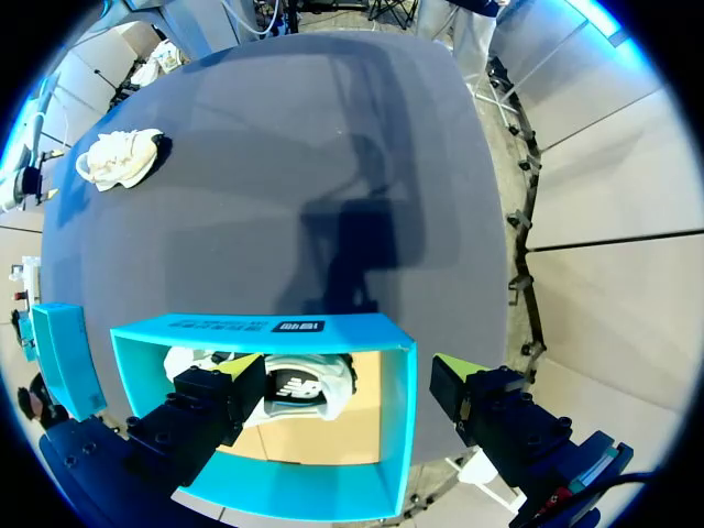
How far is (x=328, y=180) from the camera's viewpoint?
0.329 metres

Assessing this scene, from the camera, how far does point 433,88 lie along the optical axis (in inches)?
13.51

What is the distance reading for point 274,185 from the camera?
0.325 metres

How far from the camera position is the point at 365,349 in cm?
18.6

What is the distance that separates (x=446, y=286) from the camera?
33.7 centimetres

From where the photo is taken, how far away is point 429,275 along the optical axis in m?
0.335

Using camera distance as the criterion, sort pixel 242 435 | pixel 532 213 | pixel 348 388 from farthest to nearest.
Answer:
1. pixel 532 213
2. pixel 242 435
3. pixel 348 388

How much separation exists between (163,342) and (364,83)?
0.508 meters

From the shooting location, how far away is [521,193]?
117.4 cm

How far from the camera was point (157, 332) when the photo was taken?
190 millimetres

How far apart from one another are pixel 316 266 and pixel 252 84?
15.56 inches

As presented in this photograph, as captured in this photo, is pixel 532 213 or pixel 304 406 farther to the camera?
pixel 532 213

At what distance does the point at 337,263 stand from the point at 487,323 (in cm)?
27.4

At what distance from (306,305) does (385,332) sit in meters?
0.143

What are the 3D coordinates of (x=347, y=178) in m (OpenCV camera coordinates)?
(-0.005, -0.136, 0.331)

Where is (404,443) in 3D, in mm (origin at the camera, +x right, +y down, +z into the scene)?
(58, 186, 192)

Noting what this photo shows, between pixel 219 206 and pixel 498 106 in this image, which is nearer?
pixel 219 206

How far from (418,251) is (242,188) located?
28.8 centimetres

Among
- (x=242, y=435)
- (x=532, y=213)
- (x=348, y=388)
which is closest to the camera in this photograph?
(x=348, y=388)

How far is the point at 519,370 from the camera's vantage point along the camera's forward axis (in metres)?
1.150

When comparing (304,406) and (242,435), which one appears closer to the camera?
(304,406)

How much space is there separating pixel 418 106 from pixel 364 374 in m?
0.472

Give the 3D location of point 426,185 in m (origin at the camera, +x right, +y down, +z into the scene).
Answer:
(0.120, -0.133, 0.338)
